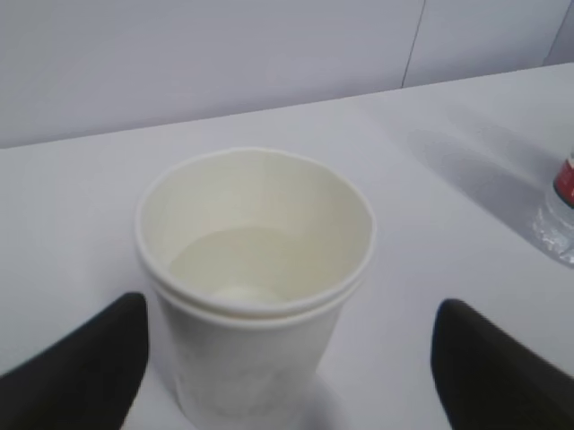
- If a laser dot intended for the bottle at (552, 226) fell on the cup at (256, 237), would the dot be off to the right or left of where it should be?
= left
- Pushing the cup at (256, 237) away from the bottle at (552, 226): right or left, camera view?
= left
